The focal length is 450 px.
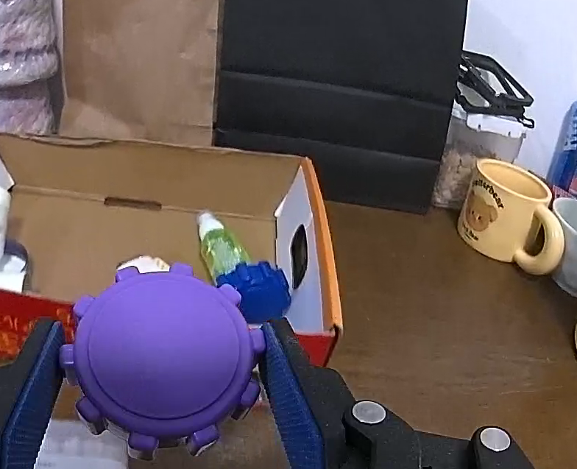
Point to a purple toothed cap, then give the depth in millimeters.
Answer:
(166, 360), 103 millimeters

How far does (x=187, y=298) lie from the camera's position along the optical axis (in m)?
0.11

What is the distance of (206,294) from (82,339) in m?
0.03

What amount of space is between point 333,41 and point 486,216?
23.3 centimetres

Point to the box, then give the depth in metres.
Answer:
(321,224), 0.309 metres

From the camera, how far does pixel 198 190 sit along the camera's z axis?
41.9cm

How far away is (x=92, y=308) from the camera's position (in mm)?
105

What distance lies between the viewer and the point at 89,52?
47.1 centimetres

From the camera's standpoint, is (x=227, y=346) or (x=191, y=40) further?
(x=191, y=40)

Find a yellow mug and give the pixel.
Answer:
(505, 216)

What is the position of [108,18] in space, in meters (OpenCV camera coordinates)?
(-0.197, -0.252, 0.450)

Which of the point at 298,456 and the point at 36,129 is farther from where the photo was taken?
the point at 36,129

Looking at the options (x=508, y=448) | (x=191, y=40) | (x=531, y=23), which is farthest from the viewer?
(x=531, y=23)

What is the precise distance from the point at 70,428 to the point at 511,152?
1.673ft

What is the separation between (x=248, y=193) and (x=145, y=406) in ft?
1.10

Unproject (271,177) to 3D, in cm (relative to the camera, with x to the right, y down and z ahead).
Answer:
(-1.5, -5.2, 41.6)

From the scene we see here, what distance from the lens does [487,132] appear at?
46.6 centimetres

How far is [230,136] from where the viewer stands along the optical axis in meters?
0.47

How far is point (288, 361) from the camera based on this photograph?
0.10 m

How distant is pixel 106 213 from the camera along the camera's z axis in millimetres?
403
